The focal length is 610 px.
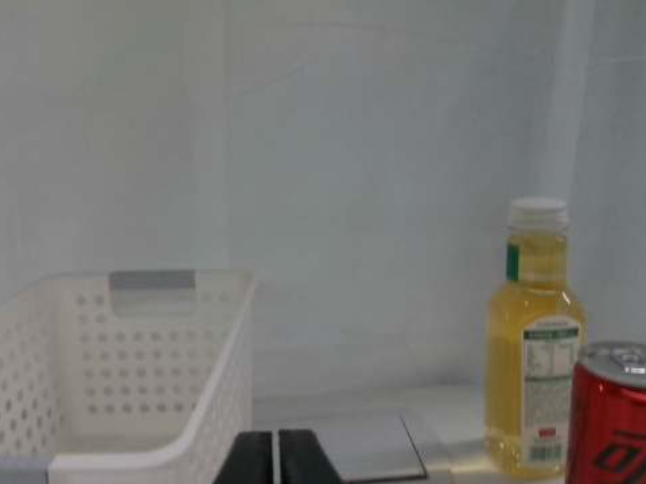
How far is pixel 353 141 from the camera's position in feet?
1.668

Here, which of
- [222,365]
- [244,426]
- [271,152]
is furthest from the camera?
[271,152]

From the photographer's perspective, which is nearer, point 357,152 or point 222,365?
point 222,365

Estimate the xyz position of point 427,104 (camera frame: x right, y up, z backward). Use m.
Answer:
(0.086, 0.114, -0.507)

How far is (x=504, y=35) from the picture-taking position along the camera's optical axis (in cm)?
50.0

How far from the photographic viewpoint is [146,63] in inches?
18.92

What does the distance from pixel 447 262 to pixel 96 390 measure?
319 millimetres

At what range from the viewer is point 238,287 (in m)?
0.477

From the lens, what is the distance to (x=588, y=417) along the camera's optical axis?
0.341m

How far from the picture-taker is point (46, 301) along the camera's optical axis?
47.0 cm

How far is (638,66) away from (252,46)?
31.8 cm

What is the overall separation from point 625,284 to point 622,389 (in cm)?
29.4

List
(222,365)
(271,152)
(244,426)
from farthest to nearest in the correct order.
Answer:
1. (271,152)
2. (244,426)
3. (222,365)

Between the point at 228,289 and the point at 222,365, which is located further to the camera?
the point at 228,289

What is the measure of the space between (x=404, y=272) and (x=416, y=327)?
5.8 cm

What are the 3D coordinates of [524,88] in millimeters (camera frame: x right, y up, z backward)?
(166, 128, -513)

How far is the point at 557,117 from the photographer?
52.3 centimetres

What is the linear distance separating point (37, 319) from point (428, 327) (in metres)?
0.336

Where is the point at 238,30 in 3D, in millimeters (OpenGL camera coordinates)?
(-66, 165, -475)

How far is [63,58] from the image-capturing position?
47.7 cm

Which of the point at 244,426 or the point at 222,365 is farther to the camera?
the point at 244,426

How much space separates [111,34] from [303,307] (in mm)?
278

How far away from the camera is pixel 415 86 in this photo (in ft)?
1.647
